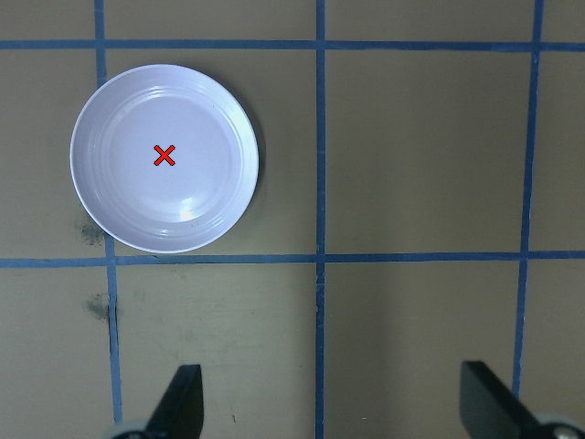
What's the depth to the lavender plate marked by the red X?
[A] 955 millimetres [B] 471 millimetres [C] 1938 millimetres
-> [B] 471 millimetres
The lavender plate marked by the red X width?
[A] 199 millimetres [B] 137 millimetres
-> [A] 199 millimetres
